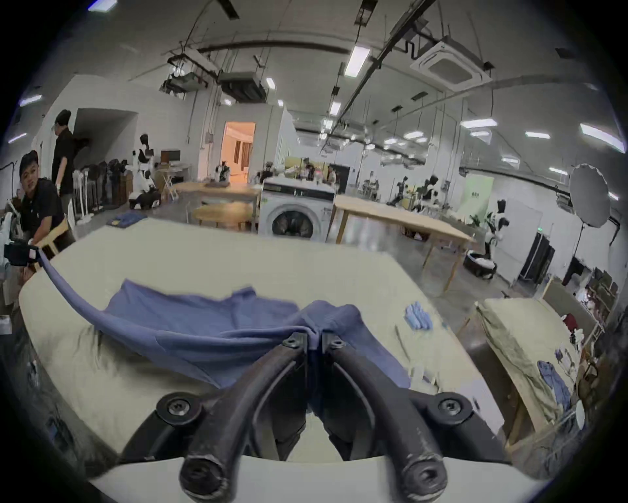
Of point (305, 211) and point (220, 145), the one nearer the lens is point (305, 211).
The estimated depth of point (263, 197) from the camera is 1.40 meters.
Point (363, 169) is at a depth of 6.89 meters.
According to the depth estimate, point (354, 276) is 0.82 meters from the camera.
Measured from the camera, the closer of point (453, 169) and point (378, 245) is point (378, 245).
